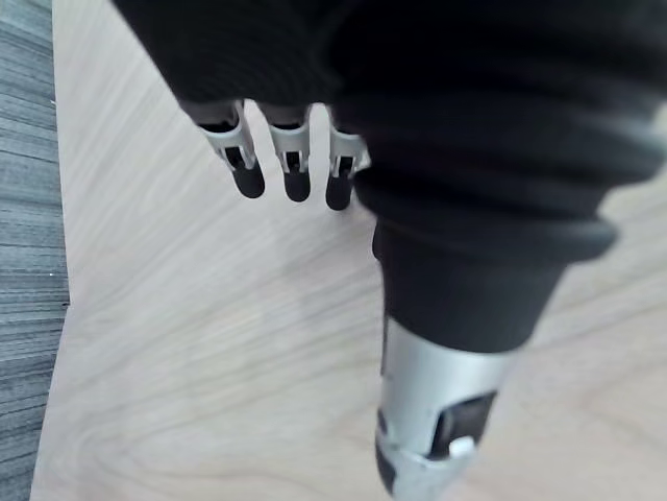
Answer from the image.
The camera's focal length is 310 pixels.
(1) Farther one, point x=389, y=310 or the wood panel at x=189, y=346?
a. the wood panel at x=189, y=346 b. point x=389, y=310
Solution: a.
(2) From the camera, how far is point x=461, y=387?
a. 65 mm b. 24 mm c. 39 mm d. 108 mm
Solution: a.
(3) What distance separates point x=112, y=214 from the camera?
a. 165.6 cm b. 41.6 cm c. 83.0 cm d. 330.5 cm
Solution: b.
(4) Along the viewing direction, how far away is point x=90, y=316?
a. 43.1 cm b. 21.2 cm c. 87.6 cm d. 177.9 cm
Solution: a.
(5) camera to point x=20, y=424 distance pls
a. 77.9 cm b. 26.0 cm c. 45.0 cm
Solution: c.
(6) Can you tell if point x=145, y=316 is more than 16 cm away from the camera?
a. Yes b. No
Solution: a.
